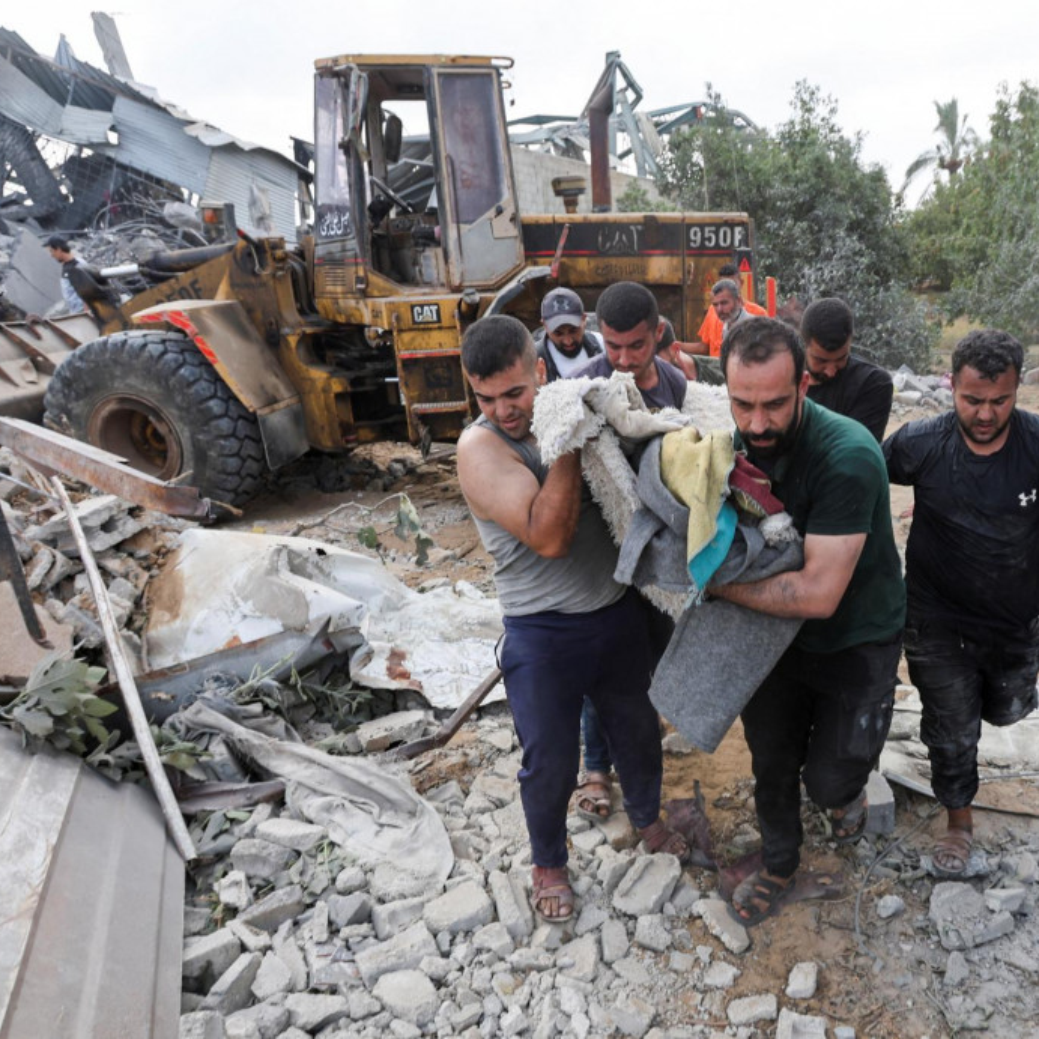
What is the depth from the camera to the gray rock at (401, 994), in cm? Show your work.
Edges: (372, 995), (438, 995)
True size across the view ≈ 17.8 cm
Size in pixels = 438 - 372 = 66 px
Focal length ≈ 830 px
Distance = focal length · true size / size in pixels = 830 · 17.8 / 66 = 223.8 cm
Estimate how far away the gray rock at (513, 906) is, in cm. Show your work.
Edges: (502, 871), (521, 941)
True size across the view ≈ 22.3 cm
Size in pixels = √((521 - 502)² + (941 - 871)²) = 73 px
Distance = focal length · true size / size in pixels = 830 · 22.3 / 73 = 253.5 cm
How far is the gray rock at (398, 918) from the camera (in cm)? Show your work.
Edges: (371, 922), (423, 912)
True size across the view ≈ 15.8 cm
Size in pixels = √((423 - 371)² + (922 - 912)²) = 53 px
Distance = focal length · true size / size in pixels = 830 · 15.8 / 53 = 247.4 cm
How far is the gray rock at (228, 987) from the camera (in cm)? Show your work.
Edges: (261, 954), (218, 1012)
True size across the view ≈ 19.3 cm
Size in pixels = √((261 - 218)² + (1012 - 954)²) = 72 px
Distance = focal length · true size / size in pixels = 830 · 19.3 / 72 = 222.5 cm
